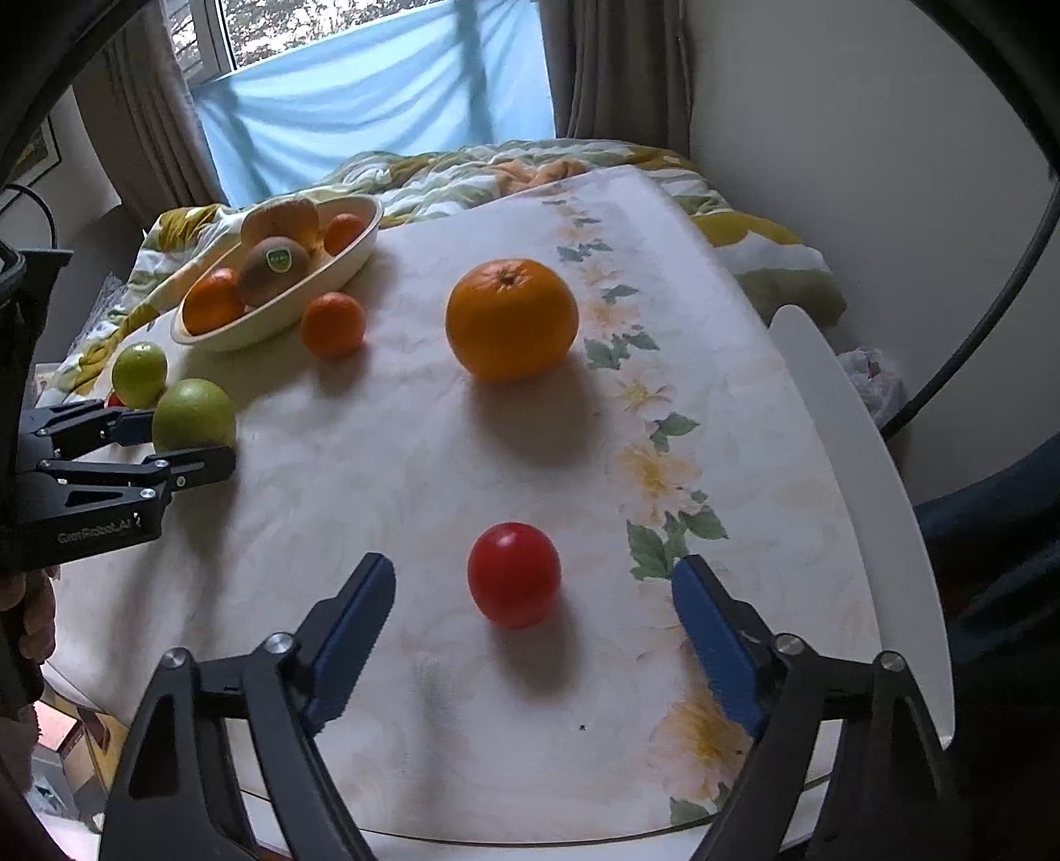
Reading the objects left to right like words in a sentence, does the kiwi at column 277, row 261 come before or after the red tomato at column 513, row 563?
before
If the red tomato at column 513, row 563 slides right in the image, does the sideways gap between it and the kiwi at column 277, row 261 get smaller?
no
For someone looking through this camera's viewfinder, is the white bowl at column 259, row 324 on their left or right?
left
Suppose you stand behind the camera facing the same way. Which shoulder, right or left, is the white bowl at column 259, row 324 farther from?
right
